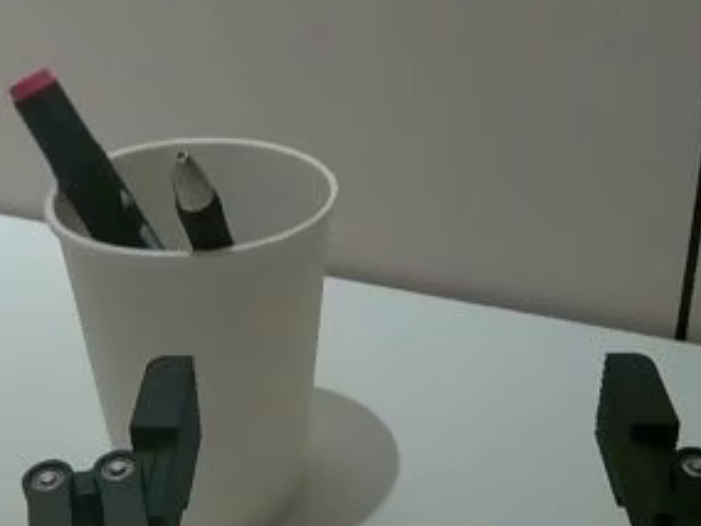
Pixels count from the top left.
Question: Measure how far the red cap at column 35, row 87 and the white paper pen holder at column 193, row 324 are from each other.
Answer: 8.6 cm

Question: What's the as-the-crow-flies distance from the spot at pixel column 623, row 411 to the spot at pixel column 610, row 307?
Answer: 29.2 cm

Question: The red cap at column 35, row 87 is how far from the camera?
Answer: 28.5 cm

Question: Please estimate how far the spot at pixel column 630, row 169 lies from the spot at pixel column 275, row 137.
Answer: 16.9 cm

